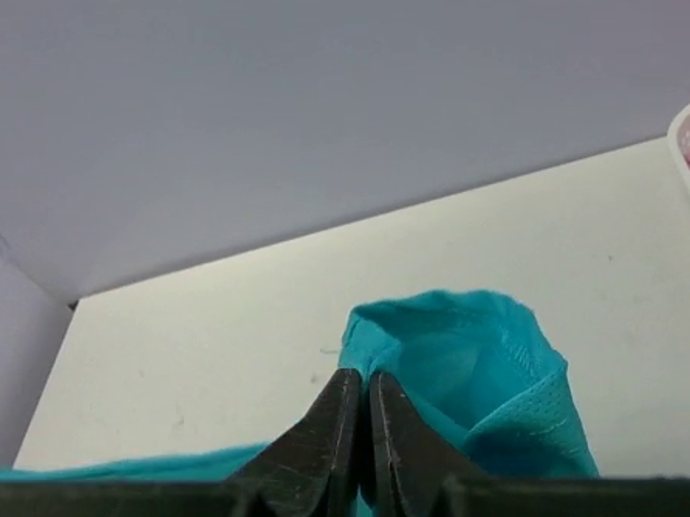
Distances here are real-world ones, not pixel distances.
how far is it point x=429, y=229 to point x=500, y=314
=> 62.4 cm
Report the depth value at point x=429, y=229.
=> 81.3 cm
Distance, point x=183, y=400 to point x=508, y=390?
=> 68.5 cm
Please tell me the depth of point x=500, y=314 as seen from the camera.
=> 19.5 cm
